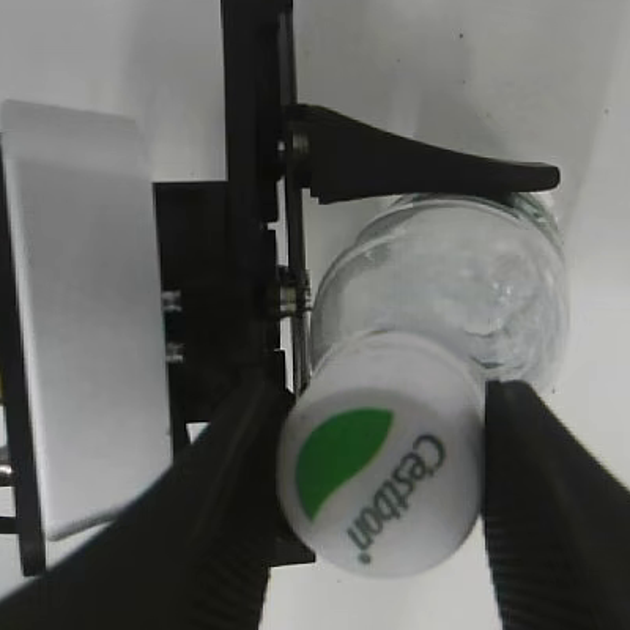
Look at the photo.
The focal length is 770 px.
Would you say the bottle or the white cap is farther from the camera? The bottle.
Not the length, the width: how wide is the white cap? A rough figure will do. 30 millimeters.
